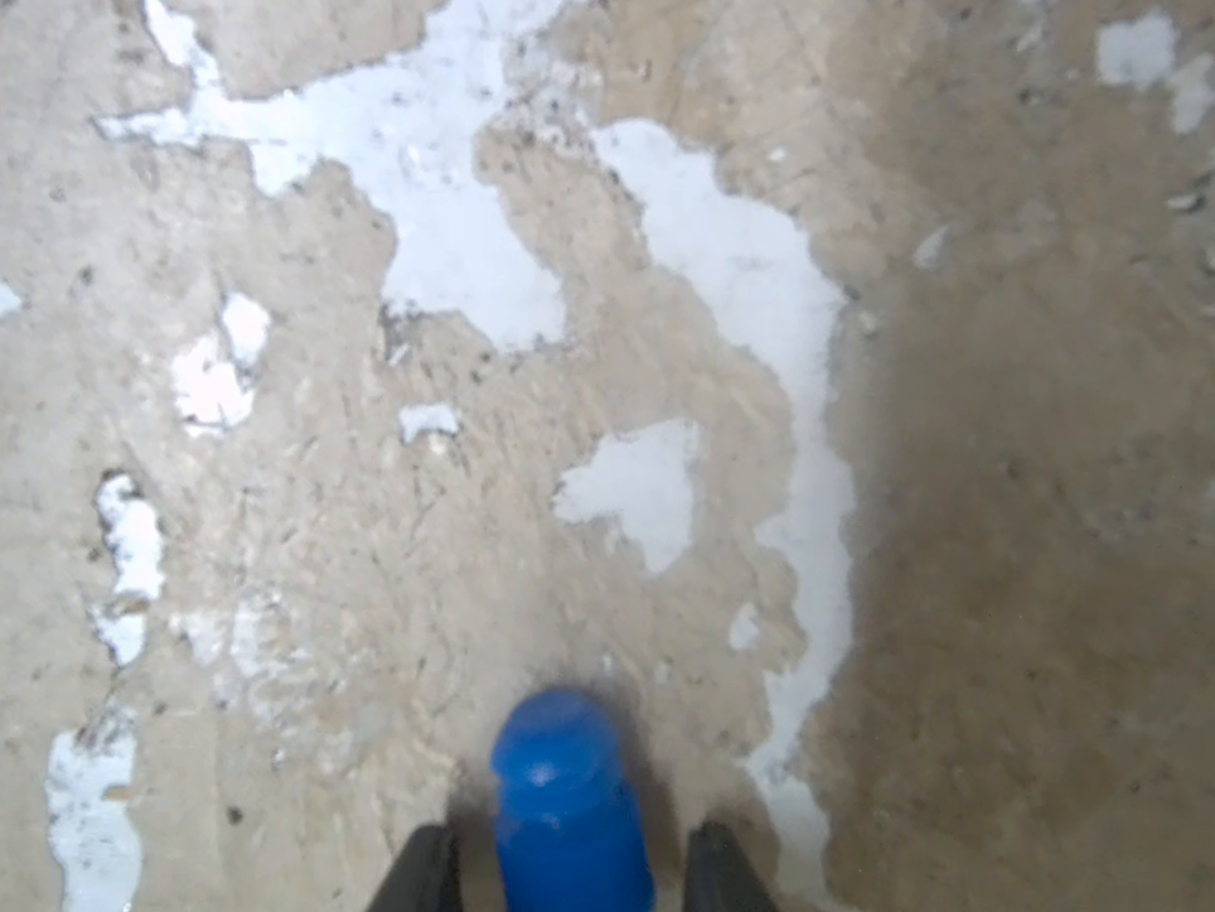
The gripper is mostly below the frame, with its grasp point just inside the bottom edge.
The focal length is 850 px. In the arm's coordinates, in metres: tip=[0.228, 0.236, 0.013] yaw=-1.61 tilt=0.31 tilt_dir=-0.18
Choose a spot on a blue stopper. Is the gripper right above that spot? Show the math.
Blue stopper: at (569, 847)
Spot straight below the gripper: (572, 878)
Error right in the picture ≈ 0.000 m
Error up in the picture ≈ 0.009 m
Picture right, in the arm's axes = (cos(yaw), sin(yaw)) = (cos(-1.61), sin(-1.61)) = (-0.039, -0.999)
Picture up, in the arm's axes = (-sin(yaw), cos(yaw)) = (0.999, -0.039)
Move = error right · picture right + error up · picture up = 0.000 · (-0.039, -0.999) + 0.009 · (0.999, -0.039) = (0.009, 0.000) m
New position = tip + move = (0.228, 0.236) + (0.009, 0.000) = (0.237, 0.236) m
Distance to move = √(0.009² + 0.000²) = 0.009 m
Lined up (within 0.02 m)? 0.009 < 0.02, so yes
